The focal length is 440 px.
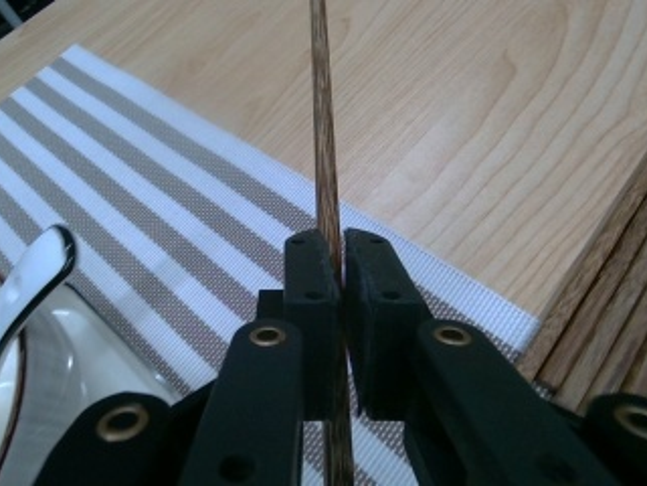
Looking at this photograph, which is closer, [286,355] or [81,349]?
[286,355]

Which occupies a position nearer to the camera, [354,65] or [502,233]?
[502,233]

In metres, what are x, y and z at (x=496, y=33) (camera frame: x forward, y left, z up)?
(0.246, -0.094, 0.114)

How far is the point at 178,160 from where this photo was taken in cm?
23.4

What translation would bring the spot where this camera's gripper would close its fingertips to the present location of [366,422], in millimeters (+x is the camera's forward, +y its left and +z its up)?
(45, -15, -57)

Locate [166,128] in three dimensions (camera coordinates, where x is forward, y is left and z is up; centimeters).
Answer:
(24.8, 9.1, 6.6)

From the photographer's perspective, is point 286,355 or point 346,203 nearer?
point 286,355

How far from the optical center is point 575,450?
0.051 meters

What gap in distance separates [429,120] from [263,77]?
0.331 feet

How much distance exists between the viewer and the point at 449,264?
18.5cm

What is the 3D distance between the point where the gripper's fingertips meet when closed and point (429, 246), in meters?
0.088

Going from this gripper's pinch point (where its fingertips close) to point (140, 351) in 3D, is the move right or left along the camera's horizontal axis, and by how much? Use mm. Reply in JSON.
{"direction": "left", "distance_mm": 80}

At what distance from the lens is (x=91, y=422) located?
5.4cm

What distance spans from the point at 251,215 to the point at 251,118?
0.213 ft

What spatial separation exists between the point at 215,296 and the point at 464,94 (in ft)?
0.522

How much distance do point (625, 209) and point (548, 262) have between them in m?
0.039

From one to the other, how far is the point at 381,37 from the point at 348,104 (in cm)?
5.5

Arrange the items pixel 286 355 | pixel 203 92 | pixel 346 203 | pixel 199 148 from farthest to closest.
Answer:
1. pixel 203 92
2. pixel 199 148
3. pixel 346 203
4. pixel 286 355

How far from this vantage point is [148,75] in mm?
275

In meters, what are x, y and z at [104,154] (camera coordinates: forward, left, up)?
(0.245, 0.128, 0.051)

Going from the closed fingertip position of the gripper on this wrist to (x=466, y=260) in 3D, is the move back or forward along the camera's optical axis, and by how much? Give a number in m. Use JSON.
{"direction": "forward", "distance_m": 0.071}

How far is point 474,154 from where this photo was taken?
0.209 m

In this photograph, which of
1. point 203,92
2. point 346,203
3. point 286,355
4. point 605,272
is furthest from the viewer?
point 203,92

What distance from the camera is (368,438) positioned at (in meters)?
0.157

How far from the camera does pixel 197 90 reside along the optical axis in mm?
261

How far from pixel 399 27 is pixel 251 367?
251 millimetres

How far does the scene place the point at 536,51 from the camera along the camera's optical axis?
23.5 centimetres
